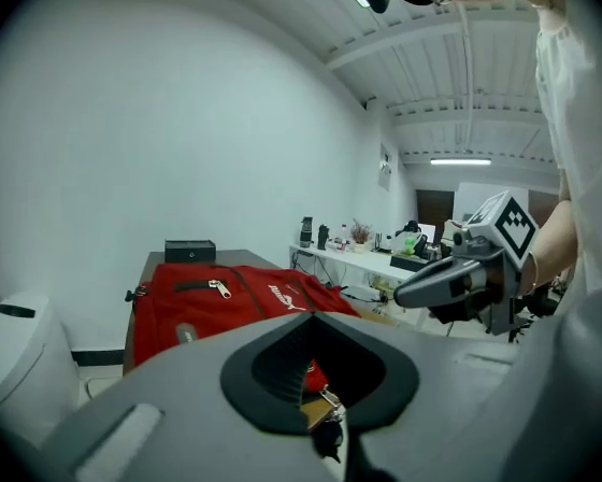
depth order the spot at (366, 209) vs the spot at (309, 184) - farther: the spot at (366, 209)
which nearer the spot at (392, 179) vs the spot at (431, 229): the spot at (392, 179)
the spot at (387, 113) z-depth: 1.9 metres
